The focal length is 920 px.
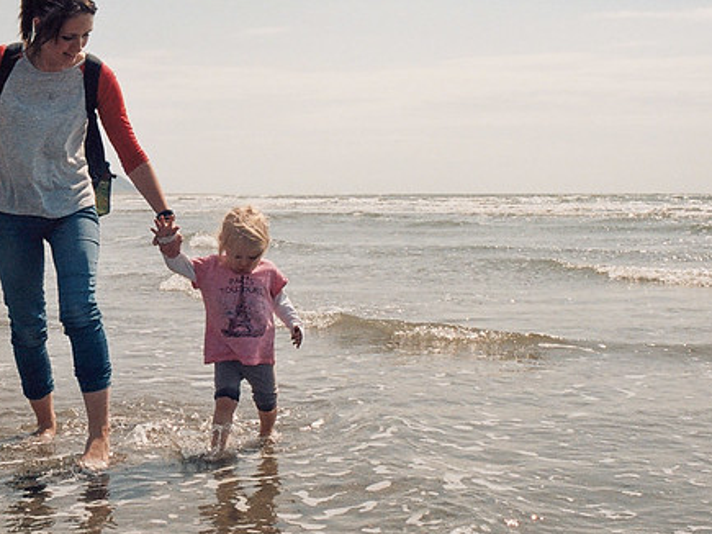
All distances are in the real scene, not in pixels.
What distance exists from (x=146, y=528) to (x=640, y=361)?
5301 millimetres

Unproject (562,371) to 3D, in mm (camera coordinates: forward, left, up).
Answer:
(7391, -1585, -797)

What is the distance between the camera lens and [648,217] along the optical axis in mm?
37851

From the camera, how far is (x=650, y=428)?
558 centimetres

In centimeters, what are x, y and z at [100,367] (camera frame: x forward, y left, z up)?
(458, 129, -51)

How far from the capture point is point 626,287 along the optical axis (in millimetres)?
13670

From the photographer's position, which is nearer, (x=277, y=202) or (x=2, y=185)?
(x=2, y=185)

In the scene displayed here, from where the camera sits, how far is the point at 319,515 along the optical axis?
3.88m

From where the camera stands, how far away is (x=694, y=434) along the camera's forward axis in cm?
547

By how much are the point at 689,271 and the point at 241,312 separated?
12878 mm

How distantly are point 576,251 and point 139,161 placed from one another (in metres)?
17.2

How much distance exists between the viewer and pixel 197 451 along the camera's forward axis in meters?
4.82

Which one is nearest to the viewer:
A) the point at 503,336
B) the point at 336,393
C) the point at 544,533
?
the point at 544,533

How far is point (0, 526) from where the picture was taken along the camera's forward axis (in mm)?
3553

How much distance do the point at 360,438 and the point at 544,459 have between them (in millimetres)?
987

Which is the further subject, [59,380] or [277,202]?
[277,202]

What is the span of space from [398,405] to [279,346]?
2.53 metres

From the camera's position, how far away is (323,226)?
3215 centimetres

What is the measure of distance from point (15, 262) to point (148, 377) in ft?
8.00

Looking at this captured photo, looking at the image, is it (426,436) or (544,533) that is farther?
(426,436)

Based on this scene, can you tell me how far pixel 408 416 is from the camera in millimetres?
5766

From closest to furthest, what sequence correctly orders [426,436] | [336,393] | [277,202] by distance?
[426,436] → [336,393] → [277,202]

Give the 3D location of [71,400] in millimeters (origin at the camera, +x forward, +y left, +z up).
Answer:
(6066, 1912, -898)
